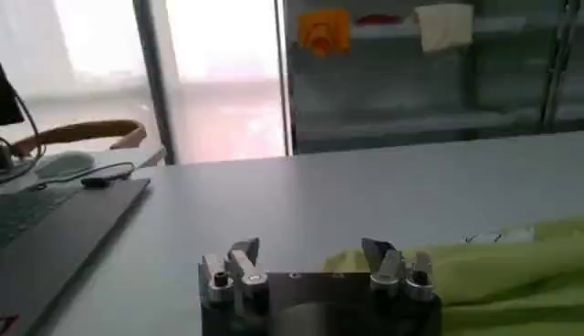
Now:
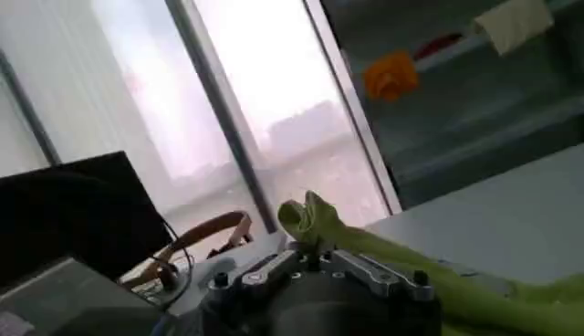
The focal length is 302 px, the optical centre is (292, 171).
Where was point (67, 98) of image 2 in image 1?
out of view
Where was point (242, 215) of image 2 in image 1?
[137, 126]
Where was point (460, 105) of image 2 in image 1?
[379, 89]
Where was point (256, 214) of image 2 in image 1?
[155, 129]
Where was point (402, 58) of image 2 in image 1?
[342, 18]
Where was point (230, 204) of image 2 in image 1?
[129, 112]
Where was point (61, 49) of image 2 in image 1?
out of view
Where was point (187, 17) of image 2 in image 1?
out of view
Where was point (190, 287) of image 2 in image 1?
[28, 173]
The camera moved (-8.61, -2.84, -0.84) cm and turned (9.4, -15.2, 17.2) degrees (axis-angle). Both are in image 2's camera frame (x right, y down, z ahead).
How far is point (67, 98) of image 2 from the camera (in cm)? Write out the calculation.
In image 1: out of view, so can't triangulate
Depth by eye ≈ 194.6 cm
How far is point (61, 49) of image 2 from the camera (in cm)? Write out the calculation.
In image 1: out of view, so can't triangulate
Depth by eye ≈ 189.7 cm
